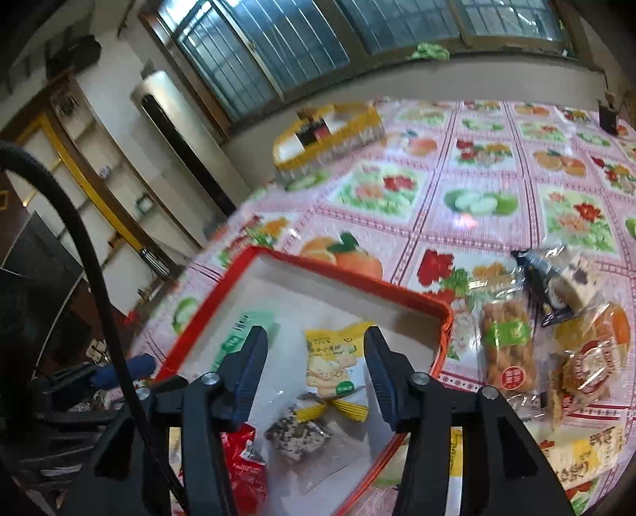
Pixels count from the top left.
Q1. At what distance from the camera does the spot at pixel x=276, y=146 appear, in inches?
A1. ~17.9 inches.

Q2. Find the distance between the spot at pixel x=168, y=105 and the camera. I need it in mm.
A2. ~1204 millimeters.

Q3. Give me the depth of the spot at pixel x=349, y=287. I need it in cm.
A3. ~17.4 centimeters.

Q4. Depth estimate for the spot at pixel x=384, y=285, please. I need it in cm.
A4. ~14.5 centimeters.

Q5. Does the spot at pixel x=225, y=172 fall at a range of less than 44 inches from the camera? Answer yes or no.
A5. No.

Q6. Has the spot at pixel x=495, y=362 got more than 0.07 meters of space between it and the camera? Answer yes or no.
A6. Yes.

